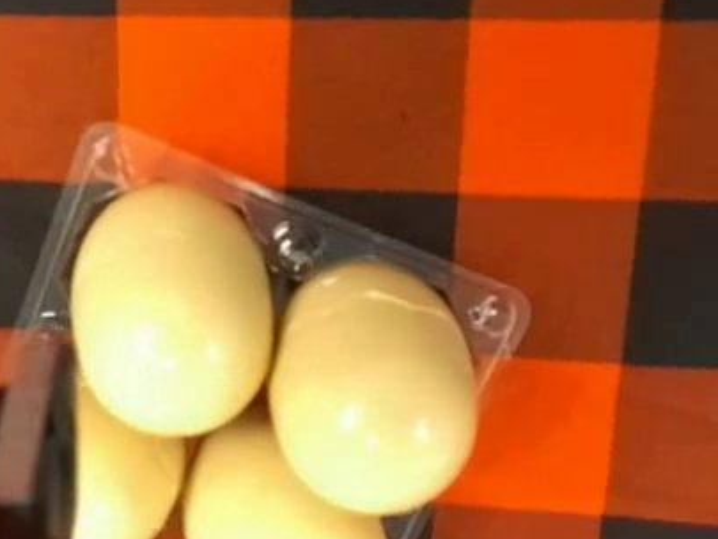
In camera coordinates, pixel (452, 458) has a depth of 27.0 centimetres.
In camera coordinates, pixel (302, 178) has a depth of 30.9 centimetres.
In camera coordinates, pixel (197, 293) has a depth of 26.7 centimetres.
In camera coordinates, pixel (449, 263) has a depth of 31.4 centimetres.
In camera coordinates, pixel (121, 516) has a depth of 28.1 centimetres.
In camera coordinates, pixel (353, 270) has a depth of 28.8 centimetres.
